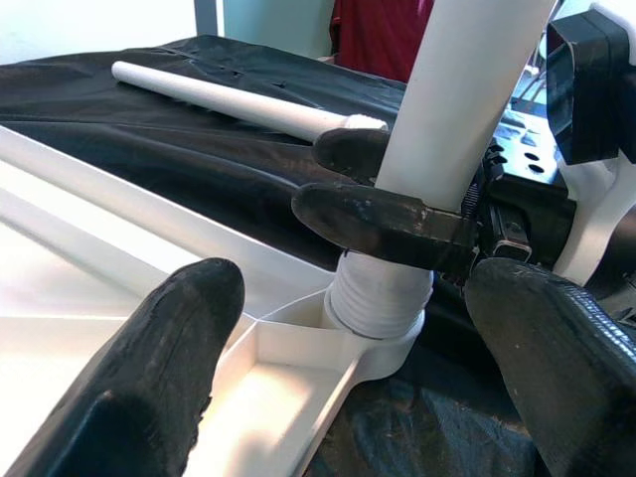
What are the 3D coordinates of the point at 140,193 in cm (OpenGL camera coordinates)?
(-12.6, 3.1, -27.7)

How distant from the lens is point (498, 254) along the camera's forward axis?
0.147 meters

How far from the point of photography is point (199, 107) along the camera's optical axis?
48.0cm

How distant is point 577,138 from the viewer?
131 millimetres

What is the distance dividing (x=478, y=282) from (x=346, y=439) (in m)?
0.128

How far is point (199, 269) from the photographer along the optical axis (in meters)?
0.087

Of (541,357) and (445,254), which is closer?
(541,357)

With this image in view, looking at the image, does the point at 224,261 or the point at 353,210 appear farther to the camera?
the point at 353,210

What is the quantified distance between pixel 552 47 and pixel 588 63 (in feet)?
0.069

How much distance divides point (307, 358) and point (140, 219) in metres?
0.156

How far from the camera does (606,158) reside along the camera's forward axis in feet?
0.438

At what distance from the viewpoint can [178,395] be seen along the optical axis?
2.60 inches

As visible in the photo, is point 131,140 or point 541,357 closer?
point 541,357

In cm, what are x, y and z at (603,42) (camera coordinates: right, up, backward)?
(8.1, 5.7, -11.6)

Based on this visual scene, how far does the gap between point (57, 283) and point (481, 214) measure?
0.778 ft

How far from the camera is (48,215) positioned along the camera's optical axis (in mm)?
266

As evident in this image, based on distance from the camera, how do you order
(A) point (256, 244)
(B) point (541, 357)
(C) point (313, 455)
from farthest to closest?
1. (A) point (256, 244)
2. (C) point (313, 455)
3. (B) point (541, 357)

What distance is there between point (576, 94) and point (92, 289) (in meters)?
0.252

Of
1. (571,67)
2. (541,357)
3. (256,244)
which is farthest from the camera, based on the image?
(256,244)

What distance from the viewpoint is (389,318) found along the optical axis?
0.200 meters

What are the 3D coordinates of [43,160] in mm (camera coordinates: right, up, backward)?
(-214, 60, -306)

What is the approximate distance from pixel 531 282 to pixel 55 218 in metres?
0.286

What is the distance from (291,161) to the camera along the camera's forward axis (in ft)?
1.267
